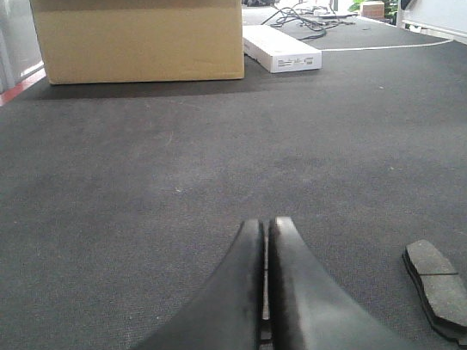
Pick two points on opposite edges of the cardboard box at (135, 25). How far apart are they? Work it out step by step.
Physical size ≈ 45.7 cm
Opposite edges: (35, 28), (240, 23)
Size in pixels = √((240 − 35)² + (28 − 23)²) = 205 px
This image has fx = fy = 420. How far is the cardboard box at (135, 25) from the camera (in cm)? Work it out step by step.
Depth = focal length × physical size / size in pixels = 420 × 45.7 / 205 = 93.6 cm
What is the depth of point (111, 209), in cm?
48.5
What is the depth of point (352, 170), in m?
0.57
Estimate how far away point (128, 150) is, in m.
0.65
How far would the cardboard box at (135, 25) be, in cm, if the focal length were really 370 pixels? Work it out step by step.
Depth = focal length × physical size / size in pixels = 370 × 45.7 / 205 = 82.5 cm
